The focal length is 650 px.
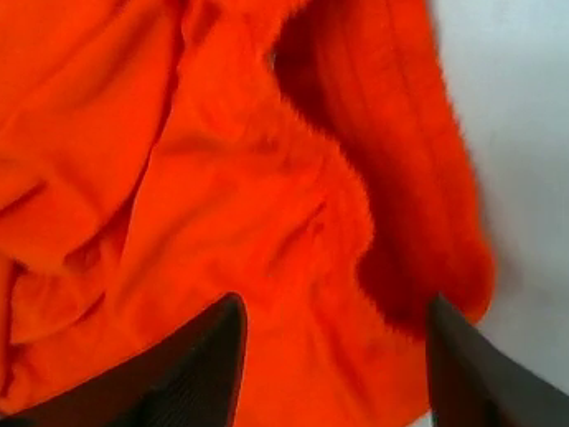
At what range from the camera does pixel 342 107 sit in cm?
28.0

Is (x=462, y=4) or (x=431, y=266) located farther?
(x=431, y=266)

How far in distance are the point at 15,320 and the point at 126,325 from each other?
0.089m

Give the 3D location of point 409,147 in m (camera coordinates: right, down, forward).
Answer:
(0.053, -0.028, 0.270)

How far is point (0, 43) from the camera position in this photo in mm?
351

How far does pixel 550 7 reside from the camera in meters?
0.242

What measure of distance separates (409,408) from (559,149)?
14.7 cm

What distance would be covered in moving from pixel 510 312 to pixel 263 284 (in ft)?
0.401

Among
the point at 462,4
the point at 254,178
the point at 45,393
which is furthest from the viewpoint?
the point at 45,393

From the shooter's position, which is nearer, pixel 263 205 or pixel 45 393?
pixel 263 205

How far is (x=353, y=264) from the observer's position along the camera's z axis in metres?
0.288

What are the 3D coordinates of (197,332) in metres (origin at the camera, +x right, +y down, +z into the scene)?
(-0.016, 0.022, 0.119)

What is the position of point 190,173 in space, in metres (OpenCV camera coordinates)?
(-0.045, -0.019, 0.325)

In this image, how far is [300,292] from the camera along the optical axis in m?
0.320

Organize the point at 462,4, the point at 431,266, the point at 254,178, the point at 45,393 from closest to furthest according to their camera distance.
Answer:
the point at 462,4 < the point at 431,266 < the point at 254,178 < the point at 45,393

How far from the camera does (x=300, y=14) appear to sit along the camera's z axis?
0.272 m

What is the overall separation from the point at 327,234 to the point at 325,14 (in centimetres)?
10.0

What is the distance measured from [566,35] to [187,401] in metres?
0.212

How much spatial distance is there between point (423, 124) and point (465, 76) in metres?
0.027

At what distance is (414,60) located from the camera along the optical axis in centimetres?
26.2

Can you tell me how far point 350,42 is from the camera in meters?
0.272

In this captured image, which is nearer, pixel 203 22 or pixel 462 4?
pixel 462 4

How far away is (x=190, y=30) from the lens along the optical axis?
11.77 inches
